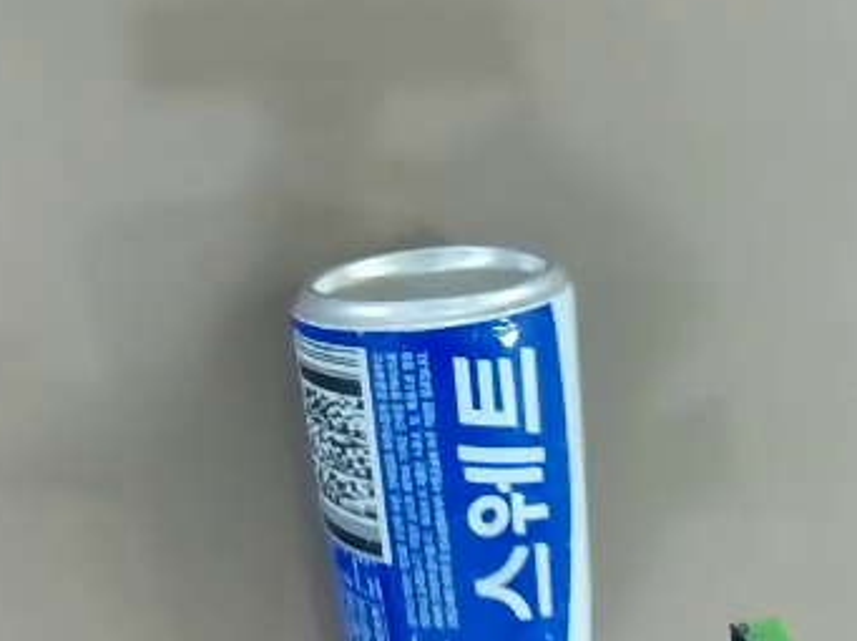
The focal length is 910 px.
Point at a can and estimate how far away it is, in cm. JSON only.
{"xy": [436, 355], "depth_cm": 15.0}
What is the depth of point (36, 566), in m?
0.18
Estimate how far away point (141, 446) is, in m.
0.18
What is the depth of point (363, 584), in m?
0.17
